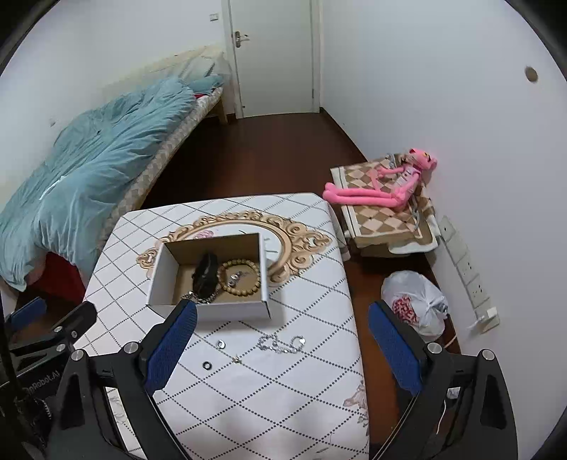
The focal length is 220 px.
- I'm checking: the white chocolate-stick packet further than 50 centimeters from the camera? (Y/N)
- This photo doesn't show any white chocolate-stick packet.
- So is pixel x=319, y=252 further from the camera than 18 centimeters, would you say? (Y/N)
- Y
